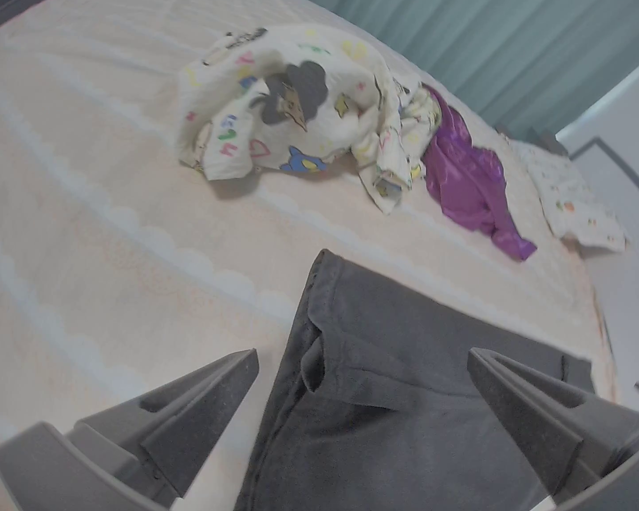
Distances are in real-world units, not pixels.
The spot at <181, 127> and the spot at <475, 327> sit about 31.1 centimeters from each other.
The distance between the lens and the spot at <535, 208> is 53.1 centimeters.
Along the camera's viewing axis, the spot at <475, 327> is 19.8 centimeters out.
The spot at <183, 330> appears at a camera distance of 12.0 centimeters.
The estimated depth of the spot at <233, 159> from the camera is 13.8 centimeters.
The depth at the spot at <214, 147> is 13.4 centimeters.
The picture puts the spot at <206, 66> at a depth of 12.1 centimeters.
